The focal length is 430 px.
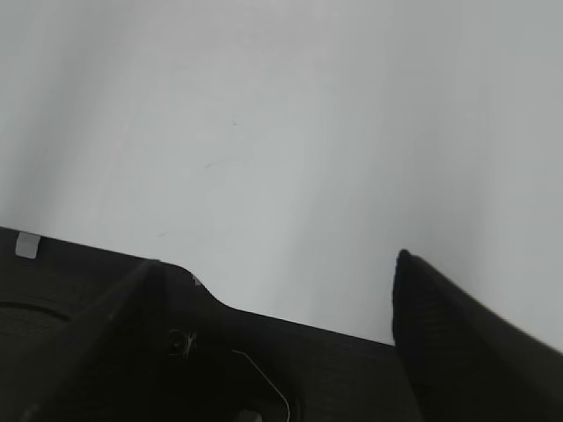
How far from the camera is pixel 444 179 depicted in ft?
1.244

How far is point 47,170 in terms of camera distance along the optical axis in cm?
41.3

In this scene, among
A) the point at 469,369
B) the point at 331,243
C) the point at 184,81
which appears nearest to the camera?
the point at 469,369

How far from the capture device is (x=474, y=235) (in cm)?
36.4

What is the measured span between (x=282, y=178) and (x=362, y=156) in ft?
0.247

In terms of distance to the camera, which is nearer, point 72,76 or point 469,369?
point 469,369

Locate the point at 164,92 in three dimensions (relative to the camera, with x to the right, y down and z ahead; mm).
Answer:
(-118, -101, 427)

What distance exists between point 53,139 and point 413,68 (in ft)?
1.160

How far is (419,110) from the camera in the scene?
1.311ft

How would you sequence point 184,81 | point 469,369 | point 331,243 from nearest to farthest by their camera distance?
point 469,369
point 331,243
point 184,81

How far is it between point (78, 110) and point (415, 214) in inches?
13.22

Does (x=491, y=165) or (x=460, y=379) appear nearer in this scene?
(x=460, y=379)

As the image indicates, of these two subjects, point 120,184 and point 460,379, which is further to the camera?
point 120,184

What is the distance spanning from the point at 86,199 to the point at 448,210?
32.4 centimetres

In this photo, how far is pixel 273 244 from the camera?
0.375m

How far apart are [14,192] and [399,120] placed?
1.200ft

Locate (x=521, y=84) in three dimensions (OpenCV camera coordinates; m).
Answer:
(0.218, -0.101, 0.399)

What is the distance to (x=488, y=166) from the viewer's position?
1.245 feet

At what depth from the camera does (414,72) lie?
0.411m

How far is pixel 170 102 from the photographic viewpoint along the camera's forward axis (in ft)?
1.390

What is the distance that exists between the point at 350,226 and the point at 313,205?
0.122 feet

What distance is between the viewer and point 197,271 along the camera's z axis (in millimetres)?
373

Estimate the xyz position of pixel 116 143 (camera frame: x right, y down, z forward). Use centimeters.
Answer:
(-16.0, -4.9, 41.5)
